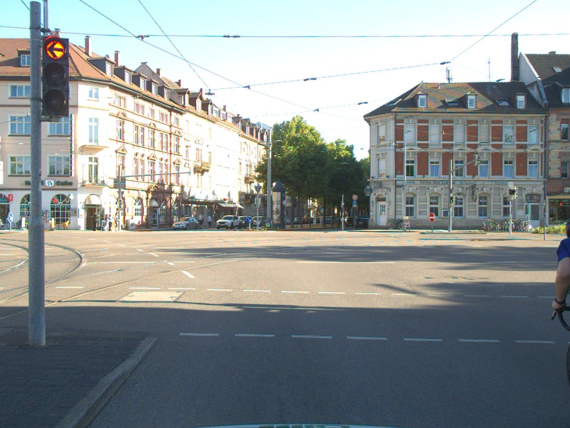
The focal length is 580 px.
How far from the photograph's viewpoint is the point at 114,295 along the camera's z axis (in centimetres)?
983

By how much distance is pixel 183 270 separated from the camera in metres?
14.0

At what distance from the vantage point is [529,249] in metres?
22.6

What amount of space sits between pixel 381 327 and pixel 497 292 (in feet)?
15.1

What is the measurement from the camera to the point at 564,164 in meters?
59.4

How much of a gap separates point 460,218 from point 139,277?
50215mm

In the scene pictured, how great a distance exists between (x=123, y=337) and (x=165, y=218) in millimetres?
66864

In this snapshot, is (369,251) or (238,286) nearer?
(238,286)

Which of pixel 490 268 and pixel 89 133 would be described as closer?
pixel 490 268

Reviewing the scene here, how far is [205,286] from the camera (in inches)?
440

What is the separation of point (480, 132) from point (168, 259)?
159 ft

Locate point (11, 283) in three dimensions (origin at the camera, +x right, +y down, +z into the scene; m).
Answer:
(-5.43, 1.32, 11.34)

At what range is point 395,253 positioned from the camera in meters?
20.0

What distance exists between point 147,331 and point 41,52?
3.30m

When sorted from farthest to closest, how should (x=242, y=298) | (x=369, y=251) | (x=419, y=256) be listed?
(x=369, y=251), (x=419, y=256), (x=242, y=298)

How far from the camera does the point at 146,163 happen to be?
67061 mm

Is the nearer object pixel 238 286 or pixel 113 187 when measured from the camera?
pixel 238 286

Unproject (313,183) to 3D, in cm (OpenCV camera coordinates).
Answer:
(366, -375, 7462)

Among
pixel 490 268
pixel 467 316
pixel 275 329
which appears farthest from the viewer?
pixel 490 268

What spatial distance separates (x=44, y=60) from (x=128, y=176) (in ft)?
174

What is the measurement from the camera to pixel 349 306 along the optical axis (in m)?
9.25

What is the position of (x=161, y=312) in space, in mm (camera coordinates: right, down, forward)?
(-1773, 1344, 8252)

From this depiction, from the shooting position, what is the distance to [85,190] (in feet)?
187
